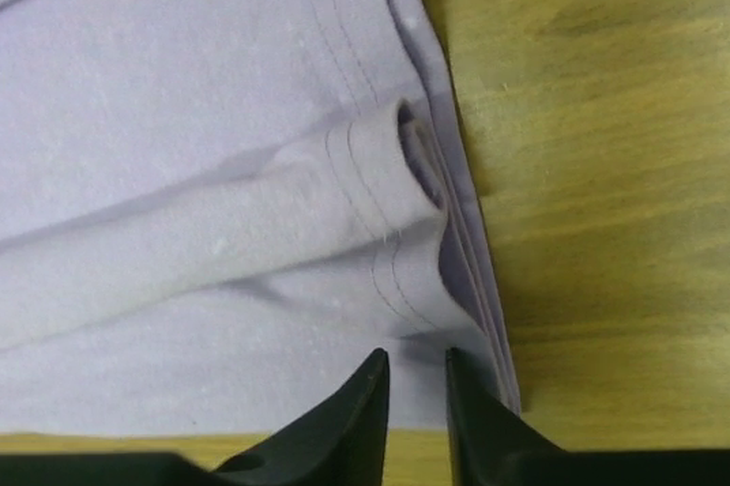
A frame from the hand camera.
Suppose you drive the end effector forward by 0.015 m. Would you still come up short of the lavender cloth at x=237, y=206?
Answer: yes
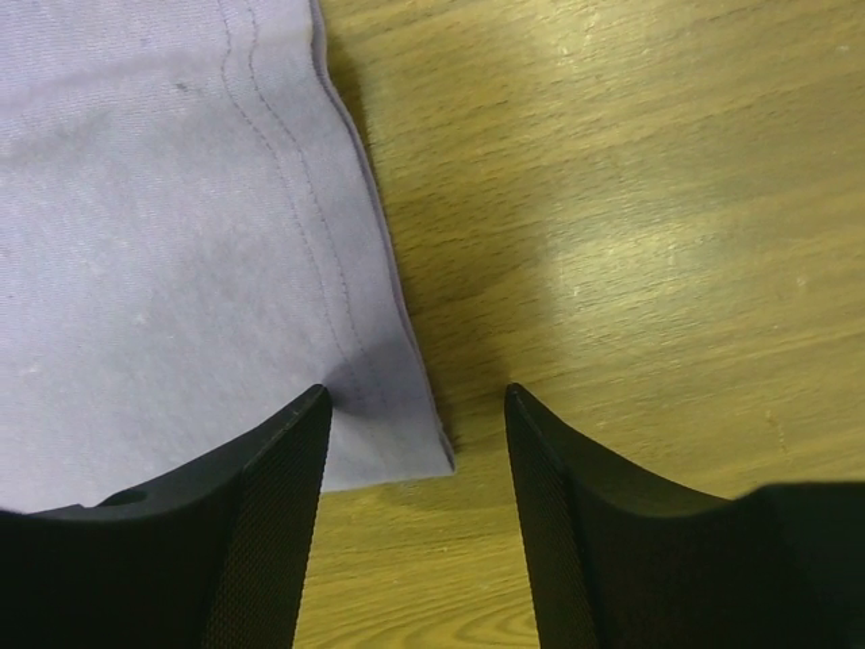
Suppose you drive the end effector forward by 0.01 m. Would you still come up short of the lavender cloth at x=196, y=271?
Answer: yes
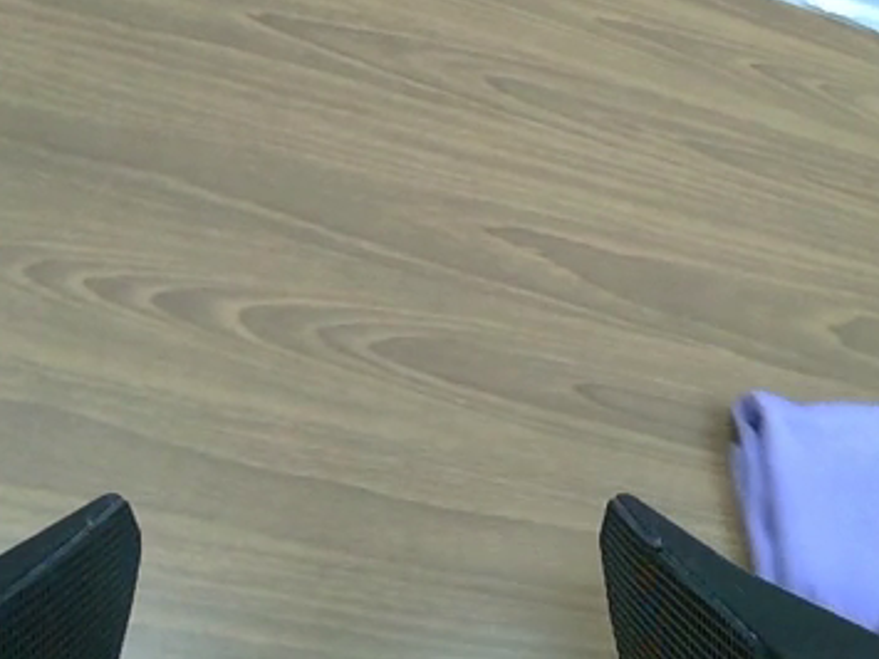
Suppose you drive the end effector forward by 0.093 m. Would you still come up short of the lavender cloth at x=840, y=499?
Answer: yes
